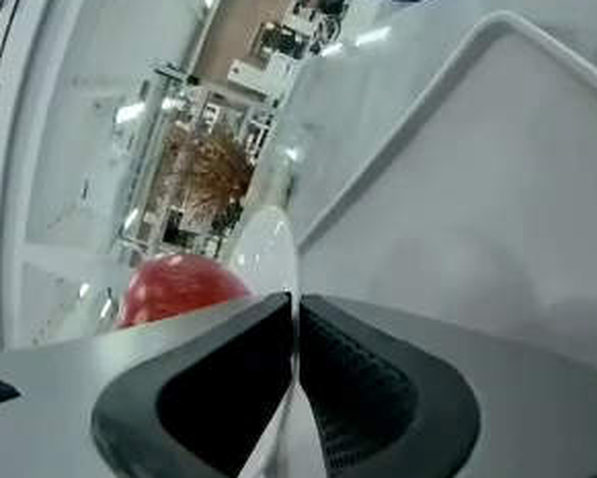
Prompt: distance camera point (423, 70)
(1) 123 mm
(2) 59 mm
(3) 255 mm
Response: 3

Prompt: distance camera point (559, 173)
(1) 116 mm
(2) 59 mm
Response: 1

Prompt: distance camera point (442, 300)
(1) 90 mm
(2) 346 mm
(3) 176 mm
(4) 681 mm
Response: 3

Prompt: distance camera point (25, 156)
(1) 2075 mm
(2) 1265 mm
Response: 1

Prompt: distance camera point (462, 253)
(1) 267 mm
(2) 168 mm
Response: 2

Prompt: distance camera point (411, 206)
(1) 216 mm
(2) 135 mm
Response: 1

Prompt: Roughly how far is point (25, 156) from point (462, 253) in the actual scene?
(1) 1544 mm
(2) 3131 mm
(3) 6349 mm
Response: 2

